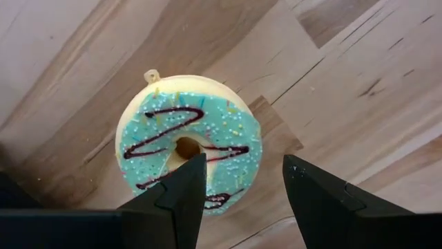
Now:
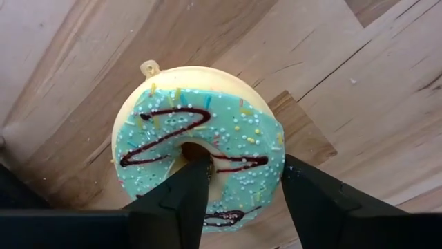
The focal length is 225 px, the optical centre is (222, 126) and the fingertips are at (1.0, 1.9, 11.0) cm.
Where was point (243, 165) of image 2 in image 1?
[229, 153]
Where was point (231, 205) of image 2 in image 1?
[219, 188]
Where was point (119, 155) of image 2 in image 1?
[124, 148]
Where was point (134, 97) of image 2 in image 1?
[138, 99]
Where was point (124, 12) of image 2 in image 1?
[128, 29]
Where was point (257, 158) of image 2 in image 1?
[241, 147]
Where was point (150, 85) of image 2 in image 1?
[154, 89]
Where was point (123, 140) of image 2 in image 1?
[129, 135]
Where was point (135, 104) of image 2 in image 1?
[140, 104]
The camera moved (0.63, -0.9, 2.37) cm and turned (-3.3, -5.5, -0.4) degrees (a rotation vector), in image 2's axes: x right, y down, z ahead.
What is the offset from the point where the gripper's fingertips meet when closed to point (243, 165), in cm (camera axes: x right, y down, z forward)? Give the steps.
Match in image 1: (229, 153)
Lens distortion: small
Corrected for the turn = (229, 153) rotated by (3.3, 5.5, 0.4) degrees = (251, 140)
Disparity in y = 140 − 165 = -25 px
Pixels from centre = 140 − 126 = 14 px
Depth = (focal length × move down − pixels from centre × move ahead) ÷ disparity = (225 × (-0.9) − 14 × 2.37) ÷ (-25) = (-202.5 − 33.18) ÷ (-25) = -235.68 ÷ (-25) = 9.4 cm
Right of the camera = (x − centre x) × depth ÷ focal length = (243 − 222) × 9.4 ÷ 225 = 0.9 cm
Down from the camera = (y − centre y) × depth ÷ focal length = (165 − 126) × 9.4 ÷ 225 = 1.6 cm
Offset = (right, down, depth) − fingertips = (0.9, 1.6, 9.4) − (1.0, 1.9, 11.0) = (-0.1, -0.3, -1.6) cm
Between the fingers? yes
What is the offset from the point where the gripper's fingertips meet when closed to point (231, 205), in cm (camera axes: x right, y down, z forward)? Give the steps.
Match in image 1: (219, 188)
Lens distortion: small
Corrected for the turn = (219, 188) rotated by (3.3, 5.5, 0.4) degrees = (240, 174)
Disparity in y = 174 − 205 = -31 px
Pixels from centre = 174 − 126 = 48 px
Depth = (focal length × move down − pixels from centre × move ahead) ÷ disparity = (225 × (-0.9) − 48 × 2.37) ÷ (-31) = (-202.5 − 113.76) ÷ (-31) = -316.26 ÷ (-31) = 10.2 cm
Right of the camera = (x − centre x) × depth ÷ focal length = (231 − 222) × 10.2 ÷ 225 = 0.4 cm
Down from the camera = (y − centre y) × depth ÷ focal length = (205 − 126) × 10.2 ÷ 225 = 3.6 cm
Offset = (right, down, depth) − fingertips = (0.4, 3.6, 10.2) − (1.0, 1.9, 11.0) = (-0.6, 1.7, -0.8) cm
Between the fingers? maybe
